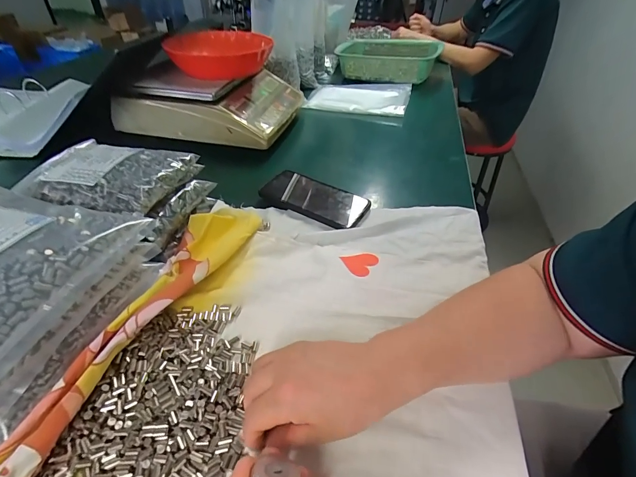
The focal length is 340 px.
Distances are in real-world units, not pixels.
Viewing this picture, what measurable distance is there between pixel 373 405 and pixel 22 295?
0.270 metres

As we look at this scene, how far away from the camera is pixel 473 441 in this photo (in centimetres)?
27.2

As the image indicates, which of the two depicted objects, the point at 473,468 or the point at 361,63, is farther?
the point at 361,63

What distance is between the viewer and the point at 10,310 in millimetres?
243

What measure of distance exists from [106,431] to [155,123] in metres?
0.548

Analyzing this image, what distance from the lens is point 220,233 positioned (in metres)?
0.430

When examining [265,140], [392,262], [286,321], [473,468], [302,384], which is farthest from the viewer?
[265,140]

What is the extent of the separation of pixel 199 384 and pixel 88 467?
9.1 cm

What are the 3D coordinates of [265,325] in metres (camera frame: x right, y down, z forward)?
(-0.055, 0.092, 0.355)

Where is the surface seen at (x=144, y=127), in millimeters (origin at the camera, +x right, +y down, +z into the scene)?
(-336, -216, 653)

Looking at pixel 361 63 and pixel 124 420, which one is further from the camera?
pixel 361 63

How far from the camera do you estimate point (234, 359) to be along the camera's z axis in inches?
12.72

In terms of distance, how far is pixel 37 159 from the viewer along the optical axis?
623 millimetres

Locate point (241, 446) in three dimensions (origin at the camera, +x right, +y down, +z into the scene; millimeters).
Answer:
(-60, 164, 265)

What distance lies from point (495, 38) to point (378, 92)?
1.494 ft

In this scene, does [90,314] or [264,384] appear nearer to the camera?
[264,384]

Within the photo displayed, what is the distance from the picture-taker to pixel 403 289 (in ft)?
1.285

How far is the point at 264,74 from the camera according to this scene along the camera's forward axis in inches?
29.63

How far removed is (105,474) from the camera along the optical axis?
24.5 cm

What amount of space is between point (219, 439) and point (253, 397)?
0.053 meters

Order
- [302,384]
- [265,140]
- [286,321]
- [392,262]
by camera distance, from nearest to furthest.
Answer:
1. [302,384]
2. [286,321]
3. [392,262]
4. [265,140]

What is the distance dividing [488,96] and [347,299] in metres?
1.144

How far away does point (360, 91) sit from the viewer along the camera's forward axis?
0.864 metres
